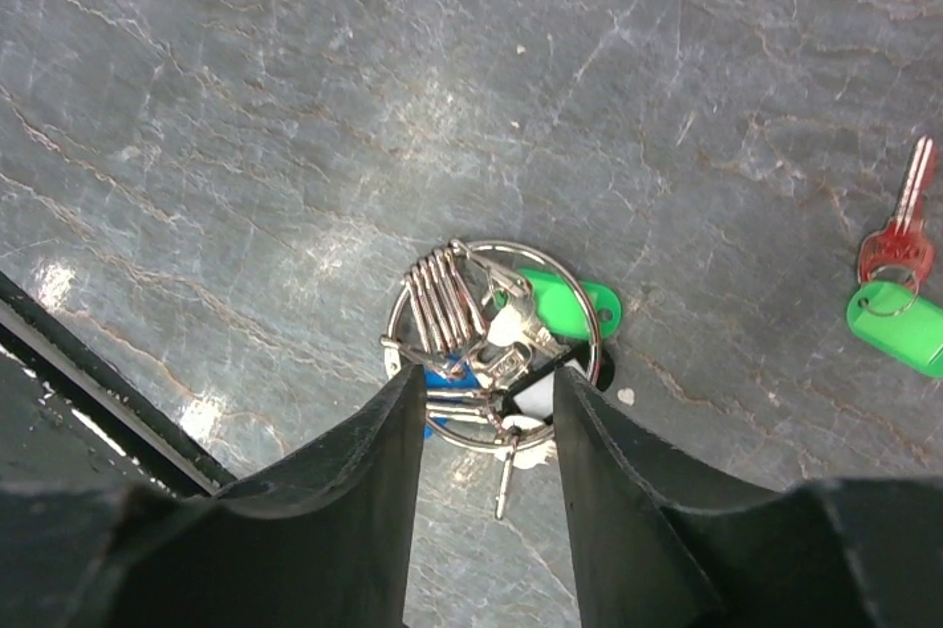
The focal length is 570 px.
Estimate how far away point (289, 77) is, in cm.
21.8
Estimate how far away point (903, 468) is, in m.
0.217
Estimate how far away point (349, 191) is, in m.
0.224
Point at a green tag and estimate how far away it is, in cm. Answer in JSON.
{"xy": [926, 337], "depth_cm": 20.2}
